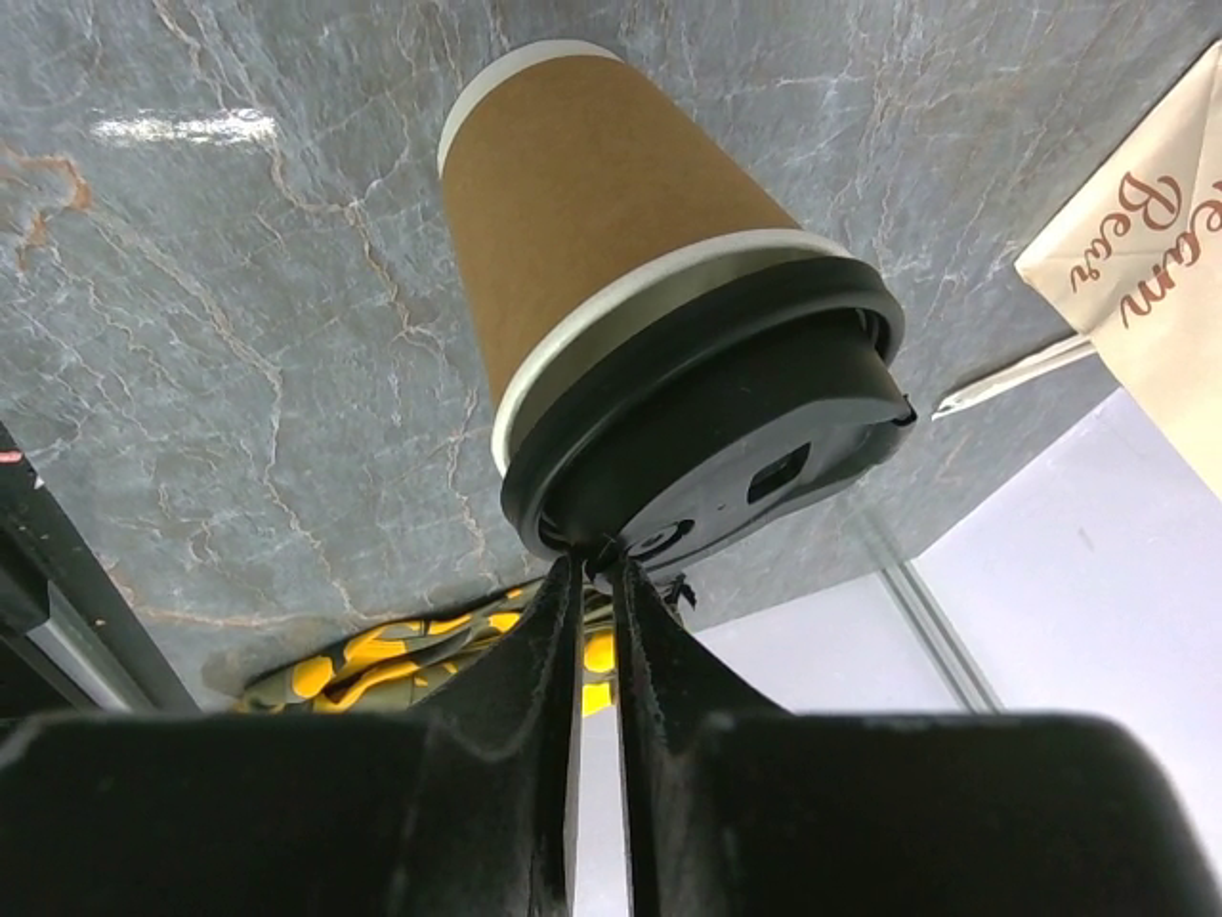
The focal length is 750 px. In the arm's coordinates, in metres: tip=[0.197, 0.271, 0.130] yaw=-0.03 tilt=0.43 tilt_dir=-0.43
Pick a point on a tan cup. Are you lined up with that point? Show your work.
Tan cup: pixel (596, 211)
Going straight down, the gripper lands at: (428, 195)
Error right in the image ~ 0.022 m
Error up in the image ~ 0.043 m (measured parallel to the ground, though from here the point appears below the landing spot)
Image right, in the arm's axes = (cos(yaw), sin(yaw)) = (cos(-0.03), sin(-0.03)) = (1.000, -0.030)
Image up, in the arm's axes = (-sin(yaw), cos(yaw)) = (0.030, 1.000)
Move = error right * image right + error up * image up = 0.022 * (1.000, -0.030) + 0.043 * (0.030, 1.000) = (0.023, 0.042) m
Target = tip + move = (0.197, 0.271) + (0.023, 0.042) = (0.220, 0.313) m
Distance to move = sqrt(0.023**2 + 0.042**2) = 0.048 m
Lined up (within 0.02 m)? 0.048 >= 0.02, so no
